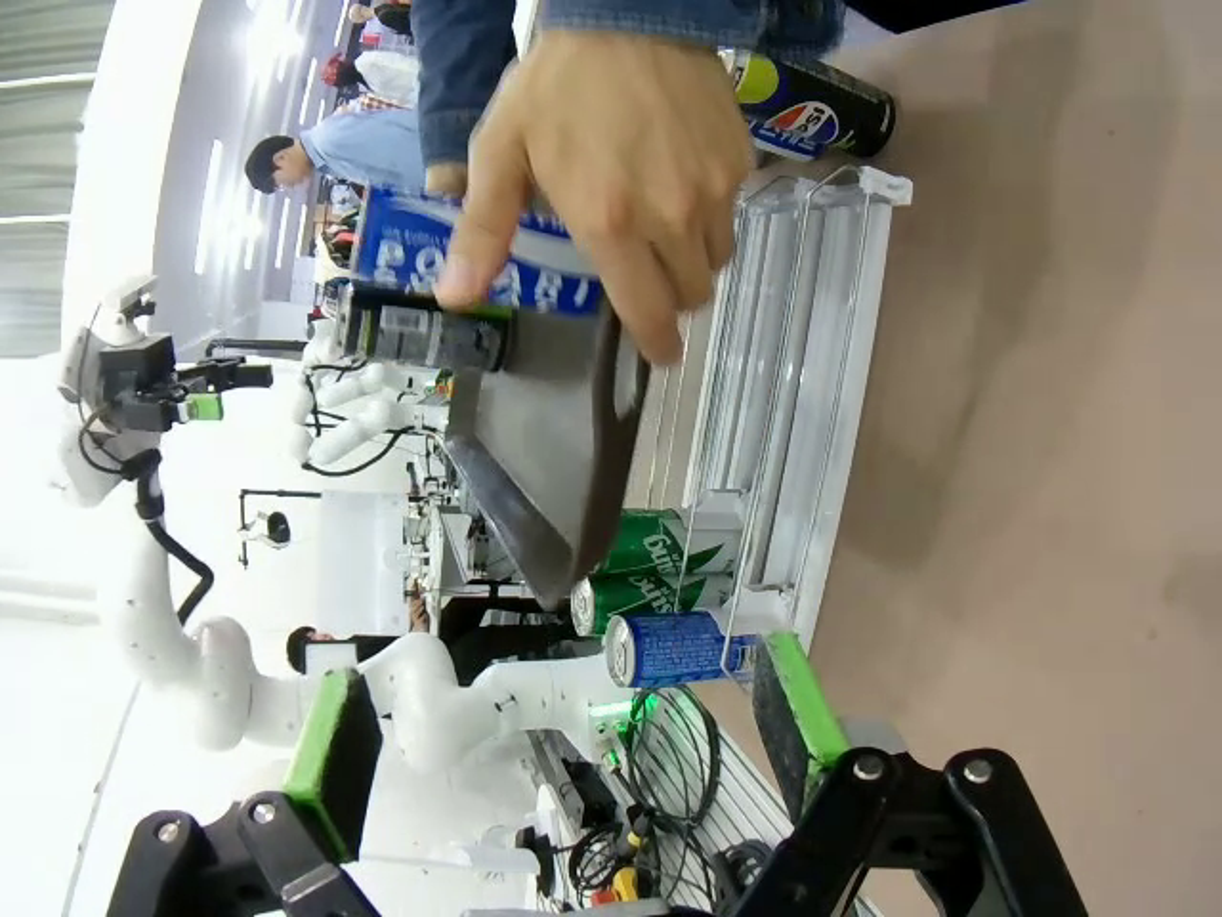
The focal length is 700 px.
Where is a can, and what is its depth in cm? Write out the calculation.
Pixel: (655, 650)
Opposite edges: (679, 614), (683, 683)
Apparent size = sqrt((683 - 679)^2 + (683 - 614)^2) = 69 px
True size: about 4.9 cm
Depth = focal length * true size / apparent size = 700 * 4.9 / 69 = 49.7 cm
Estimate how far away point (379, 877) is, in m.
1.934
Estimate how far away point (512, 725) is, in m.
1.004
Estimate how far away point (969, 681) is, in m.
0.359
